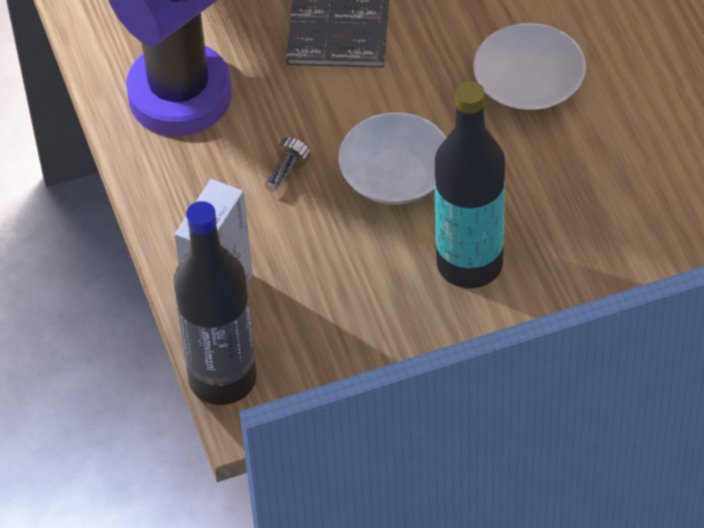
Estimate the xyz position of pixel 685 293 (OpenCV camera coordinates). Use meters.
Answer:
(0.311, 0.027, 2.553)

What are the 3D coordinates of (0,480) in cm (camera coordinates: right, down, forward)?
(-47.5, 29.2, 369.9)

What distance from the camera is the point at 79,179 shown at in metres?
3.994

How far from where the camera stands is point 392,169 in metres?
3.176

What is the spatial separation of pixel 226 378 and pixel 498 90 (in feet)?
1.741

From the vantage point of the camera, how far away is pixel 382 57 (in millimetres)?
3267

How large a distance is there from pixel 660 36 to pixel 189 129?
0.577 meters

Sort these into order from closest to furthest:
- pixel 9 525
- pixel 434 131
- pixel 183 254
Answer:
pixel 183 254 → pixel 434 131 → pixel 9 525

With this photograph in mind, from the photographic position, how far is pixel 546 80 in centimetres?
324.6

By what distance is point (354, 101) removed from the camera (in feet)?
10.639

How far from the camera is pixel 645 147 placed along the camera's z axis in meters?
3.188

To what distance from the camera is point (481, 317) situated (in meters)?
3.055

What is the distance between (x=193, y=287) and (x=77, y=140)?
1132mm

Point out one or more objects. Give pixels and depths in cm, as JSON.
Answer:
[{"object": "bolt", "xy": [289, 159], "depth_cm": 316.3}, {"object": "bottle", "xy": [469, 196], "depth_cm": 294.0}]

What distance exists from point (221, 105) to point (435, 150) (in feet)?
0.850

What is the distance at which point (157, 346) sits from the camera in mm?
3818

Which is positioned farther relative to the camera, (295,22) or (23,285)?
(23,285)

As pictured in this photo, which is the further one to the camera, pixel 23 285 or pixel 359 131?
pixel 23 285
